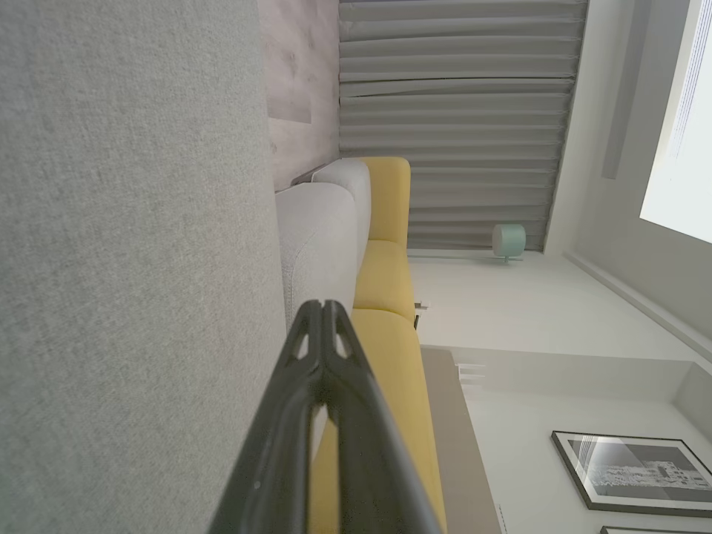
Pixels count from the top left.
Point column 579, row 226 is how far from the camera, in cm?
Approximately 358.5 centimetres.
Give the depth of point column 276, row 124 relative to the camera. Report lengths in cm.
Approximately 155.9 centimetres.
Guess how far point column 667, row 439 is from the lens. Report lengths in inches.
Approximately 69.7 inches.
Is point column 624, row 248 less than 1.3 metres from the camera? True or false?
False.
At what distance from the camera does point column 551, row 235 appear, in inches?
Approximately 143.7 inches.
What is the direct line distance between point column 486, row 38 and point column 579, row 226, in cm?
Approximately 188.7 centimetres.
